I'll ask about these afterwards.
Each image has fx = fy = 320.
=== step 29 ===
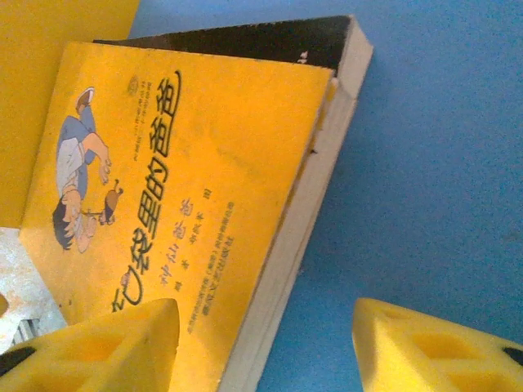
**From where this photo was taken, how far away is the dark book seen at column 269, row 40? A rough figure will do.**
The camera is 12cm from the dark book seen at column 269, row 40.

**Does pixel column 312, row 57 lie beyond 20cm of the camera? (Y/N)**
N.

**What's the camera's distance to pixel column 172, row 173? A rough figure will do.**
It's roughly 12cm from the lens.

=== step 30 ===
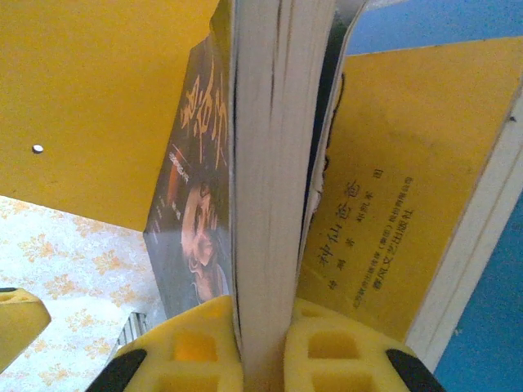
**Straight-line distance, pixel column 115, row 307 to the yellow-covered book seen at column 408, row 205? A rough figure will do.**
Estimated: 73cm.

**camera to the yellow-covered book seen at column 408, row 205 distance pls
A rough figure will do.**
The camera is 10cm from the yellow-covered book seen at column 408, row 205.

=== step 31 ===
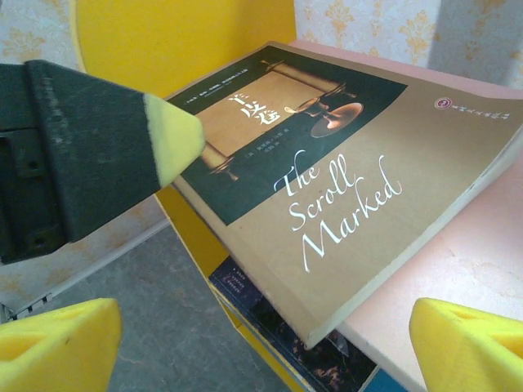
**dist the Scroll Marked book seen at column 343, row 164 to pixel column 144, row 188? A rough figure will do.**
They're about 10cm apart.

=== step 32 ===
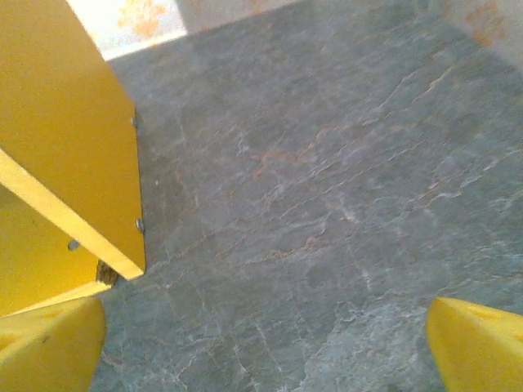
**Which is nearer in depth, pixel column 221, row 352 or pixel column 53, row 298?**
Pixel column 221, row 352 is closest.

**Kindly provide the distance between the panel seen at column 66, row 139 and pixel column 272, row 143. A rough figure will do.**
approx 14cm

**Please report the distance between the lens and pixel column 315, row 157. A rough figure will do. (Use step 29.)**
Roughly 10cm from the viewpoint.

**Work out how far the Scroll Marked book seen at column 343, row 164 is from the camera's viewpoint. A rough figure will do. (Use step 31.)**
Roughly 16cm from the viewpoint.

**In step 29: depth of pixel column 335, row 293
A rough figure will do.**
It's roughly 11cm from the lens.

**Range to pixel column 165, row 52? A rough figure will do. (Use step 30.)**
Roughly 23cm.

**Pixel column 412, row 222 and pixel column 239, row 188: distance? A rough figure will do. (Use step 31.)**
Around 8cm, point to point.

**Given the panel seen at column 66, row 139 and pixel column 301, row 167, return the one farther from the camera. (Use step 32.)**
The more distant is pixel column 301, row 167.

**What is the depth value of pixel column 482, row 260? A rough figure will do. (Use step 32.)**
16cm, roughly.

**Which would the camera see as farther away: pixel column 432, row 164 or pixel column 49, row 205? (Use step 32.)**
It would be pixel column 432, row 164.

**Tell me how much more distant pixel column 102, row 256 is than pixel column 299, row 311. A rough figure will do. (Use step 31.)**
63cm.

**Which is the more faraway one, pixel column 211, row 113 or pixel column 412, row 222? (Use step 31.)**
Pixel column 211, row 113 lies farther out.

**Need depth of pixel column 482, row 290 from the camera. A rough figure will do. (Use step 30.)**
I'd estimate 10cm.

